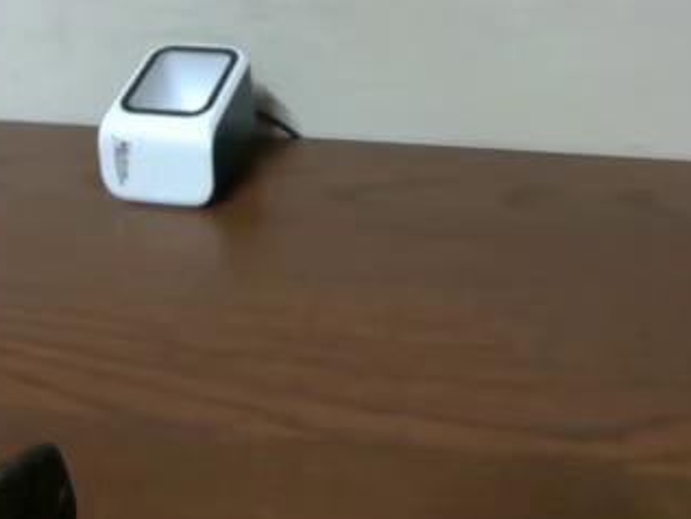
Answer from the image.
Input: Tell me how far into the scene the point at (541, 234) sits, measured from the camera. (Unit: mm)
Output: 475 mm.
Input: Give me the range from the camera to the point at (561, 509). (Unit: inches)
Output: 11.4 in.
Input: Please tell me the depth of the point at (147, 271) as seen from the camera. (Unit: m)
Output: 0.456 m.
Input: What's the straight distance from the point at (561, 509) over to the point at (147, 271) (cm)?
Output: 28.7 cm.
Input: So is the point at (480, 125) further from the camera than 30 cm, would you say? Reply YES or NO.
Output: YES.
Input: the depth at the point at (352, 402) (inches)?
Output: 13.8 in.
